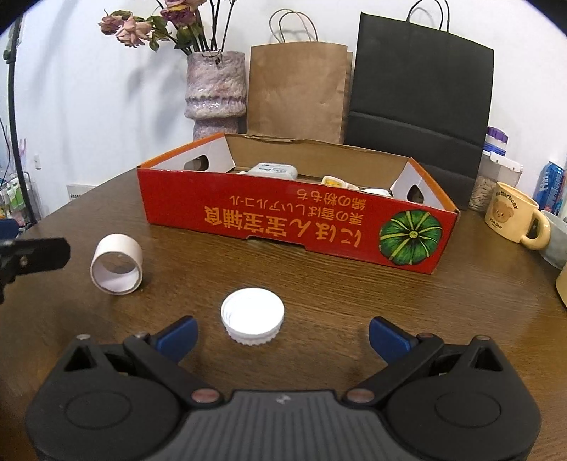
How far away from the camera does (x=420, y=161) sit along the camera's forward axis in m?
0.398

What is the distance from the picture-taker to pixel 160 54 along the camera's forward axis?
50.8 centimetres

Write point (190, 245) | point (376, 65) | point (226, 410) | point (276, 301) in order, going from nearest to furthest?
point (226, 410), point (276, 301), point (190, 245), point (376, 65)

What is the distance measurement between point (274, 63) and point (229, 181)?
382 mm

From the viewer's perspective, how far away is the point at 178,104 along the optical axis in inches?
22.94

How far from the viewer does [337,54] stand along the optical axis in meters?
0.387

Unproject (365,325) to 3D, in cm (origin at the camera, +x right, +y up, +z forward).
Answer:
(5.9, -5.1, 18.3)

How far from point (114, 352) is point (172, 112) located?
72.3 centimetres

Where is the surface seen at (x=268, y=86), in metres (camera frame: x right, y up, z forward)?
(-0.034, 0.347, 0.458)

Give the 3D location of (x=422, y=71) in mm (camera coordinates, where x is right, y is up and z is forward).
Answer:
(230, 309, 315)

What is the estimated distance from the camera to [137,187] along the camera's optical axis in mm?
392

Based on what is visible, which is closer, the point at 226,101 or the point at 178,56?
the point at 226,101

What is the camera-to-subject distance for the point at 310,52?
39.4cm

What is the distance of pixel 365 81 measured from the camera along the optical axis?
1.176 ft

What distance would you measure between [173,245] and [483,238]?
42.8 centimetres

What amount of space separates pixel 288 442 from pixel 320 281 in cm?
18.4

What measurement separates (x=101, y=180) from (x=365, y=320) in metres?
1.051

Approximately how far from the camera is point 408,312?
19.5 cm

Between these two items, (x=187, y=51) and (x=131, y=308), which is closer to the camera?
(x=131, y=308)

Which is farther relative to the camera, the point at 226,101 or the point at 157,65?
the point at 157,65

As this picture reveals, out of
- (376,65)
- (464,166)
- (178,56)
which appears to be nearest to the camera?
(376,65)

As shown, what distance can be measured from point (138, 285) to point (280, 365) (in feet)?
0.429

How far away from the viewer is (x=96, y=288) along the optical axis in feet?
0.628
